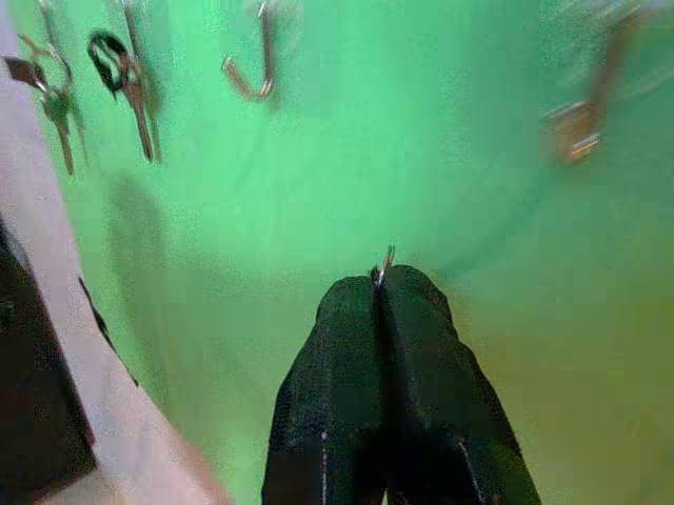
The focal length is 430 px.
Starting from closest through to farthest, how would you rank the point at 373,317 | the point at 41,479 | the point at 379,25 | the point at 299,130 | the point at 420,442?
the point at 420,442 < the point at 373,317 < the point at 379,25 < the point at 299,130 < the point at 41,479

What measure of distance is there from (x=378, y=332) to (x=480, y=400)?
0.021 metres

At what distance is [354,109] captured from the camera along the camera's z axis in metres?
0.114

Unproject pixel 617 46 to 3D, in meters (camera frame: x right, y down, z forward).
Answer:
(0.047, -0.034, 0.070)

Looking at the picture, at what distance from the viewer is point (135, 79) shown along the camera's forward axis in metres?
0.186

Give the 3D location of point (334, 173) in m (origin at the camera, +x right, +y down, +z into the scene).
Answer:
(-0.001, -0.023, 0.126)

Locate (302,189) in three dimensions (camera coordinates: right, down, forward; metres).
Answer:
(-0.011, -0.020, 0.138)

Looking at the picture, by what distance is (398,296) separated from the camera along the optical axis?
0.268 feet

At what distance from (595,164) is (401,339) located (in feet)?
0.161

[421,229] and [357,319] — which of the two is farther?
[421,229]

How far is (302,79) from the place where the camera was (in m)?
0.123

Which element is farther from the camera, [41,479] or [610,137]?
[41,479]

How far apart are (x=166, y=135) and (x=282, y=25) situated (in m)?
0.091

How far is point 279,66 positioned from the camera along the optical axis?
0.419 feet

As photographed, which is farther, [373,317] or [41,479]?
[41,479]

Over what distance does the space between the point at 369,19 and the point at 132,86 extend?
13.1 cm

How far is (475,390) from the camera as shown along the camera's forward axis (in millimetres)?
63

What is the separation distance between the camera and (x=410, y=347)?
67 mm

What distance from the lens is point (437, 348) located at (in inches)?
2.65

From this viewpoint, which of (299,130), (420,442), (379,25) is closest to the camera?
(420,442)

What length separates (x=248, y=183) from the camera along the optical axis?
15.8cm

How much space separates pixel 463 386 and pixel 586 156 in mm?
50
